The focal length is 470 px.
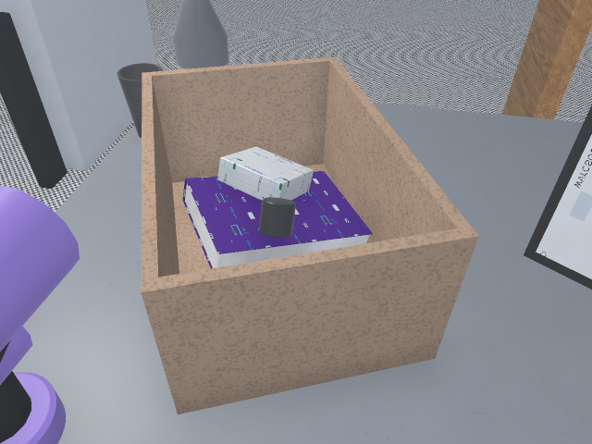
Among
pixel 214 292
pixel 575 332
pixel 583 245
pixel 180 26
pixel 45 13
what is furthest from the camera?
pixel 45 13

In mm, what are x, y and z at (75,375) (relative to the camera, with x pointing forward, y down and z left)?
(466, 151, 218)

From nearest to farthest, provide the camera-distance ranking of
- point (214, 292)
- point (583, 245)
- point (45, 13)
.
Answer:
point (214, 292) → point (583, 245) → point (45, 13)

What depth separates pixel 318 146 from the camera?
2.394 feet

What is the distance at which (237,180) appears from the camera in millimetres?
532

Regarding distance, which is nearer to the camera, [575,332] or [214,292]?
[214,292]

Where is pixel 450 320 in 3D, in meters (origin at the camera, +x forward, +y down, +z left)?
(0.523, 0.109, -0.172)

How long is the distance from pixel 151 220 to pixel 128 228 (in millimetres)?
271

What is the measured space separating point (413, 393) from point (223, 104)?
43.5cm

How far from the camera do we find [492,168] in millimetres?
754

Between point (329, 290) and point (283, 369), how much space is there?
105 mm

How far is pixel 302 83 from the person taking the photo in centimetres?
65.6

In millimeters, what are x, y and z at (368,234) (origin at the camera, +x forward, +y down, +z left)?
(536, 14, -82)

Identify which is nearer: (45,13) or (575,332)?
(575,332)

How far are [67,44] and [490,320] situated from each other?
184.7 cm

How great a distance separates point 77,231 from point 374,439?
1.484ft

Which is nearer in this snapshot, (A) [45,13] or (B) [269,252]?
(B) [269,252]

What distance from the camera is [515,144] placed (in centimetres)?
81.2

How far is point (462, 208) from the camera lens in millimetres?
675

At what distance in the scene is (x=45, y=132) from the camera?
6.044 ft

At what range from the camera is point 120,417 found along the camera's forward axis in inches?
17.06

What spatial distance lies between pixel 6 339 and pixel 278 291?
0.180 metres

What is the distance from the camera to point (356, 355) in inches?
17.54
